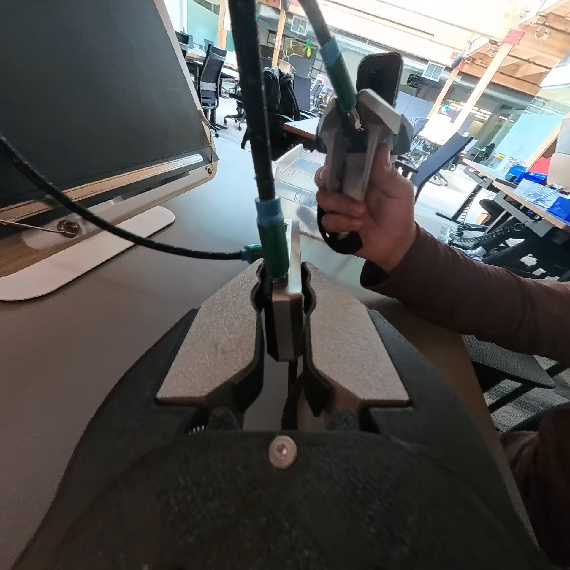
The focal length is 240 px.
Is the brown sleeve located at column 478, row 286 or the dark desk located at column 92, row 339 the nearer one?
=> dark desk
Can you tell me which is farther away, the surface at column 151, row 456 or the surface at column 466, row 391?
=> surface at column 466, row 391
How far away from the viewer does the silver switch located at column 285, row 321 sit (cm)? Just the number.
=> 10.3
which one closer to camera, the surface at column 93, row 399 or the surface at column 449, row 235?
=> surface at column 93, row 399
